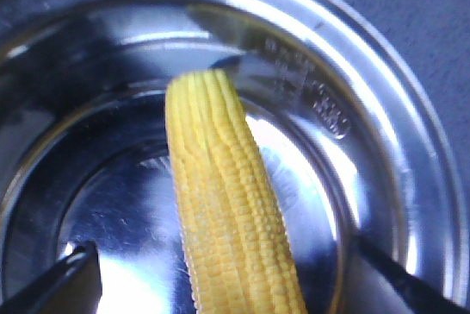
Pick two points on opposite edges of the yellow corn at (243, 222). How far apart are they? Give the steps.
True size ≈ 4.6 cm
Opposite edges: (182, 237), (281, 214)
Size in the image = √((281 − 182)² + (237 − 214)²) = 102 px
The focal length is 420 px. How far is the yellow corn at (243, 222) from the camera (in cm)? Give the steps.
Distance from the camera = focal length × true size ÷ size in the image = 420 × 4.6 ÷ 102 = 18.9 cm
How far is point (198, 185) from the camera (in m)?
0.192
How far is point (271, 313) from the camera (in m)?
0.169
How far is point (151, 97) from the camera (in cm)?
25.6
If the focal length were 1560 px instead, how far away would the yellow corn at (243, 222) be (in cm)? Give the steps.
Distance from the camera = focal length × true size ÷ size in the image = 1560 × 4.6 ÷ 102 = 70.4 cm
